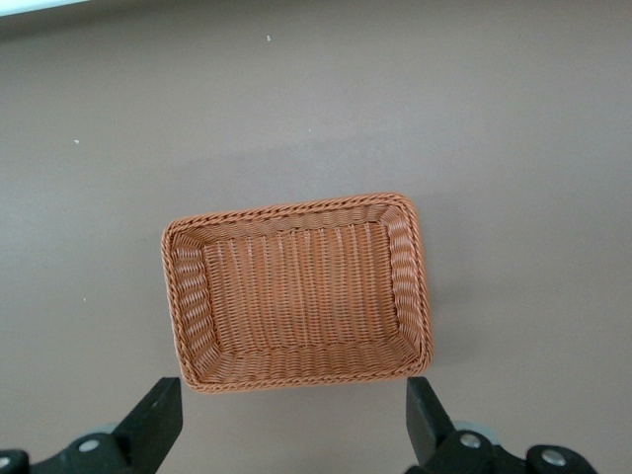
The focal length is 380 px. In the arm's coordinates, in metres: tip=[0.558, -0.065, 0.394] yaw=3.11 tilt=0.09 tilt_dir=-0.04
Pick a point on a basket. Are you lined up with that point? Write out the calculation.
Basket: pixel (296, 211)
Going straight down, the gripper lands at: (336, 261)
Gap right in the picture ≈ -0.046 m
Gap up in the picture ≈ 0.072 m
Picture right, in the arm's axes = (cos(yaw), sin(yaw)) = (cos(3.11), sin(3.11)) = (-1.000, 0.032)
Picture up, in the arm's axes = (-sin(yaw), cos(yaw)) = (-0.032, -1.000)
Move = gap right × picture right + gap up × picture up = -0.046 × (-1.000, 0.032) + 0.072 × (-0.032, -1.000) = (0.044, -0.073) m
Goal = tip + move = (0.558, -0.065) + (0.044, -0.073) = (0.602, -0.138) m
Distance to move = √(0.044² + (-0.073)²) = 0.085 m
Lined up (within 0.02 m)? 0.085 ≥ 0.02, so no
